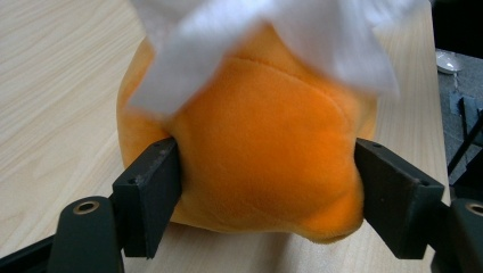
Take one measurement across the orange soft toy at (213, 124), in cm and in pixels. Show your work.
True size: about 9.0 cm
Opposite edges: (117, 114), (355, 139)
Apparent size = sqrt((355 - 117)^2 + (139 - 114)^2) = 239 px
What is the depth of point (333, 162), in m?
0.073
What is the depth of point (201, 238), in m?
0.140
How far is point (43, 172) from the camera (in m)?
0.156
